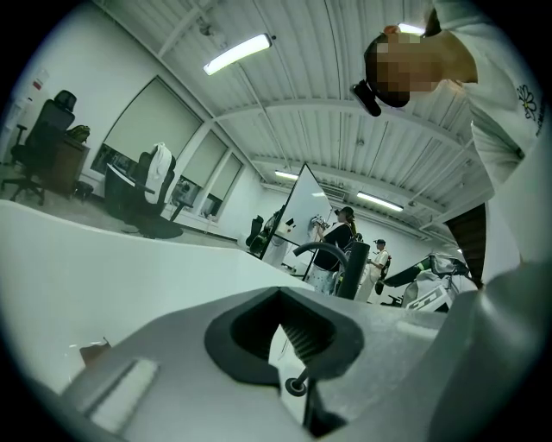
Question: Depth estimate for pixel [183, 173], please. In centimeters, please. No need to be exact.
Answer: About 251 centimeters.

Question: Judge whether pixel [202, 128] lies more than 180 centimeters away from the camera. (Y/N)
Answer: Y

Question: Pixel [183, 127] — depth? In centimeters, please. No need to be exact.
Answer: Close to 209 centimeters.

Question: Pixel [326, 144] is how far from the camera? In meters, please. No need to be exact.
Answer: The depth is 2.27 meters.

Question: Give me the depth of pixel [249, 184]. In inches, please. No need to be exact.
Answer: It's 167 inches away.

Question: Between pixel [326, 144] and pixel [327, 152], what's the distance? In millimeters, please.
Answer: My estimate is 217 millimeters.

